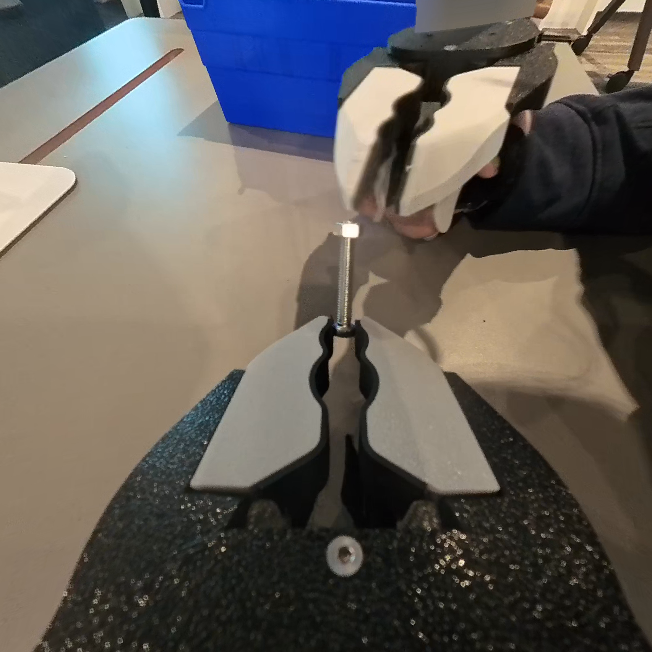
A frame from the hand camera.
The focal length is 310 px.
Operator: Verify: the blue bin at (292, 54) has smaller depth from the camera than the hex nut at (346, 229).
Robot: nope
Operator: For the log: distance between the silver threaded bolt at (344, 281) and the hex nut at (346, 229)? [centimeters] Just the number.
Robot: 1.9
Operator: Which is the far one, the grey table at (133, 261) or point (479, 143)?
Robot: grey table at (133, 261)
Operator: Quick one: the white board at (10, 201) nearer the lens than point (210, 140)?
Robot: yep
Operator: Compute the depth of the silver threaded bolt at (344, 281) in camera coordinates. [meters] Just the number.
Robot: 0.121
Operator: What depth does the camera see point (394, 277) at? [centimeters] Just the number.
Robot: 22.1
